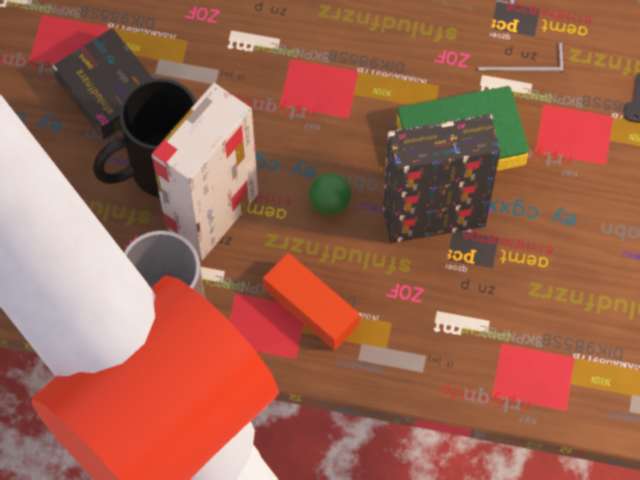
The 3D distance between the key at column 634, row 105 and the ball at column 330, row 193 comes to 1.0 feet.
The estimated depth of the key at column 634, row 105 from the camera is 6.1 feet.
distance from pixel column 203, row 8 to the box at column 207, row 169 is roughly 1.0 feet
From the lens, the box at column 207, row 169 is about 5.5 feet away.
